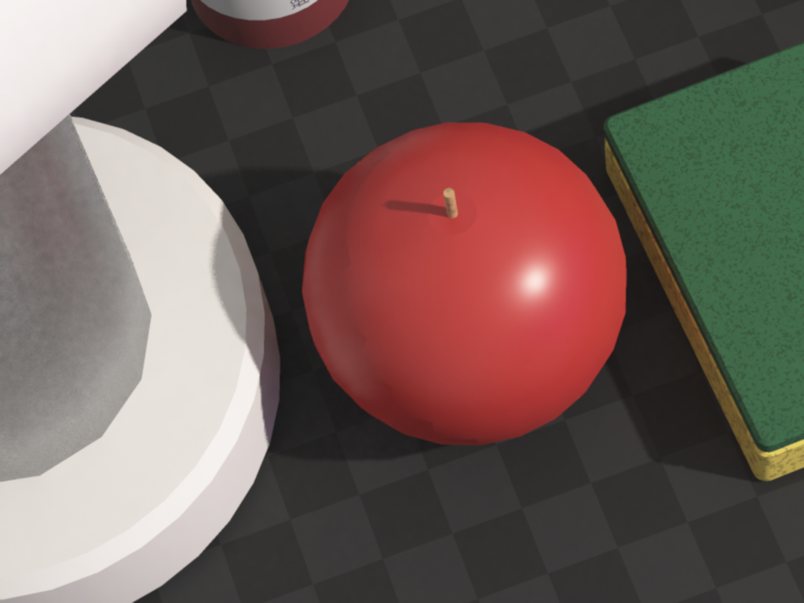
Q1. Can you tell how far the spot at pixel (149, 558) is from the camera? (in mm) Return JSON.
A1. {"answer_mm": 623}

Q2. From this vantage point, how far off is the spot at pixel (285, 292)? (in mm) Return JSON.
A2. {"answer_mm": 677}

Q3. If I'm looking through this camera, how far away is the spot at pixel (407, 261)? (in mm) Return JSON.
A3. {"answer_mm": 596}

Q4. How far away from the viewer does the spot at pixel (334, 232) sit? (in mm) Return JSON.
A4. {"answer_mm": 612}

